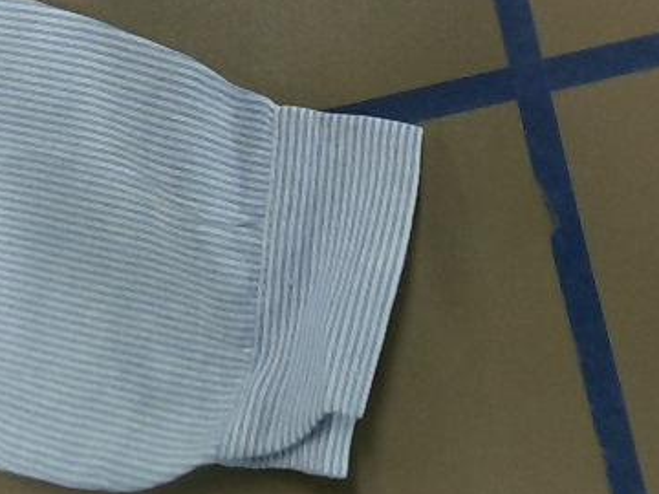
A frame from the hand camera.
In the real world, how wide is the cuff at x=343, y=193? 1.5 inches
I need the length of the cuff at x=343, y=193. 4.0 inches
